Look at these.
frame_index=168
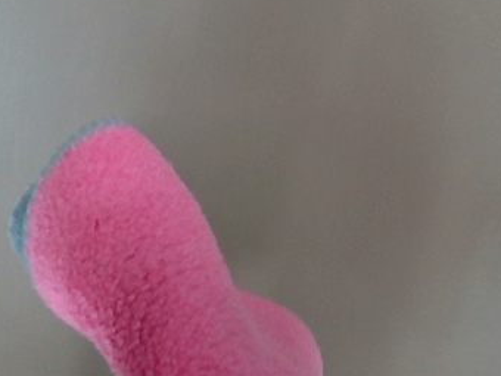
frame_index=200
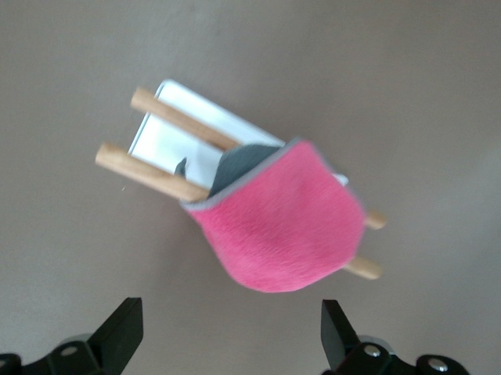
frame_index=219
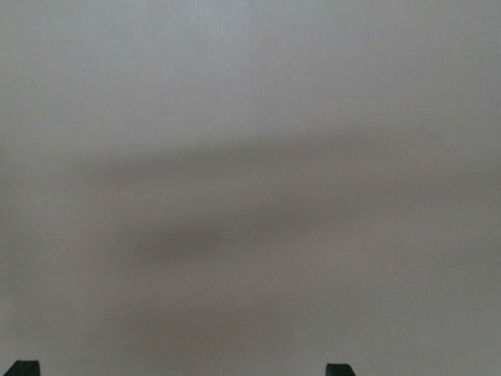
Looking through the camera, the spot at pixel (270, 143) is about fifty-six centimetres away.
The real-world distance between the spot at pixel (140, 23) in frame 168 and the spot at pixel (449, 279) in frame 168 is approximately thirty-three centimetres.
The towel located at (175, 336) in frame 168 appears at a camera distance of twelve centimetres.
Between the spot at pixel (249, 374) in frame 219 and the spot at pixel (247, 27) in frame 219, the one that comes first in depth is the spot at pixel (247, 27) in frame 219.
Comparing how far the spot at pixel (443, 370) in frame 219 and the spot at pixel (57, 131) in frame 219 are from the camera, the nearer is the spot at pixel (57, 131) in frame 219.
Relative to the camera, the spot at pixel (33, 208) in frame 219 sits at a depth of fifty-five centimetres.
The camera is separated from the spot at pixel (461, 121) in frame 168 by forty-nine centimetres.
